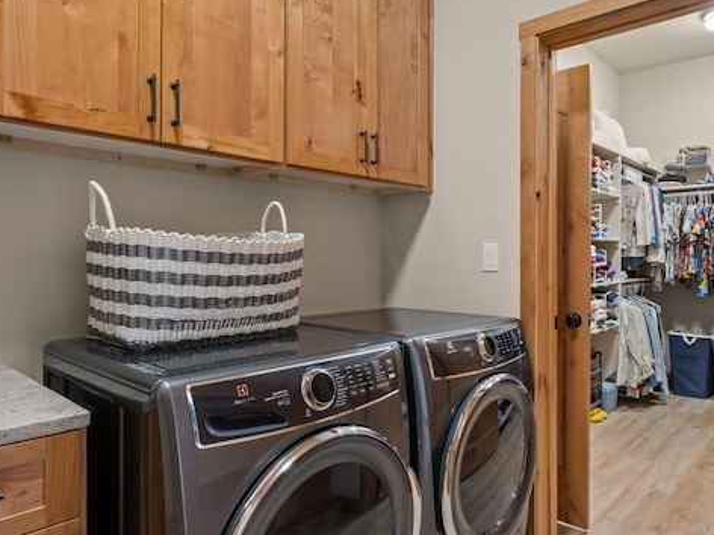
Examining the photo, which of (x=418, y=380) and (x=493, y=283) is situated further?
(x=493, y=283)

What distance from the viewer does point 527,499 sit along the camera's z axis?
1.84 metres

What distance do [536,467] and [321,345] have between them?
3.39 feet

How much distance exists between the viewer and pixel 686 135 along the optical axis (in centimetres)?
463

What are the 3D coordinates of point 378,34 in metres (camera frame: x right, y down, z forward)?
(0.09, -0.90, 2.07)

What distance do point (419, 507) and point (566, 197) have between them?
1.44 metres

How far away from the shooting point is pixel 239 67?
1.65 metres

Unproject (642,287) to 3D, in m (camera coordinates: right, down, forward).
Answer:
(2.56, 0.18, 4.66)

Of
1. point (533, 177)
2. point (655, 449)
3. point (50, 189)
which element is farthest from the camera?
point (655, 449)

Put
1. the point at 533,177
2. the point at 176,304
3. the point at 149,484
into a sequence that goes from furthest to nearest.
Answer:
the point at 533,177 > the point at 176,304 > the point at 149,484

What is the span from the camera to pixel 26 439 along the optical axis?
103 cm

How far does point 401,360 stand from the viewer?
1.49m

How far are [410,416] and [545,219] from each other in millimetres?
935

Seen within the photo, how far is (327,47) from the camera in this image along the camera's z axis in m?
1.89

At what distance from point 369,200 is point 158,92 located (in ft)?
3.84

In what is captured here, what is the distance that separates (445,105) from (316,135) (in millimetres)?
671

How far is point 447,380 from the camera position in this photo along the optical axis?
155 centimetres

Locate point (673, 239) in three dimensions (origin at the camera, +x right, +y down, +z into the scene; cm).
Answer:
(267, -24, 434)

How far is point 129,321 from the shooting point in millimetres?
1375

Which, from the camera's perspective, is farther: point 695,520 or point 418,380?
point 695,520

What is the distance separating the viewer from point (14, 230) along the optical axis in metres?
1.58

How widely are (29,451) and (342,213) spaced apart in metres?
1.56
